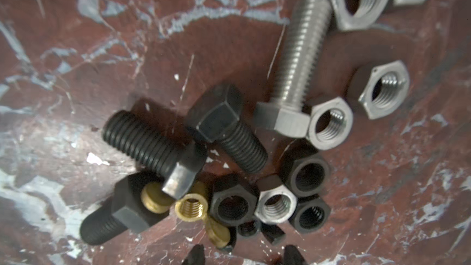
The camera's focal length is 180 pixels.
[request] If I tell someone standing where the camera is to look left of the screws near (148, 146) to find the nuts near (329, 122), is that correct advice?
A: yes
B: no
[reply] B: no
[request] Suppose the screws near (148, 146) slid a tiny bit right within the picture. Would its on-screen distance from the nuts near (329, 122) grow?
A: no
B: yes
[reply] A: no
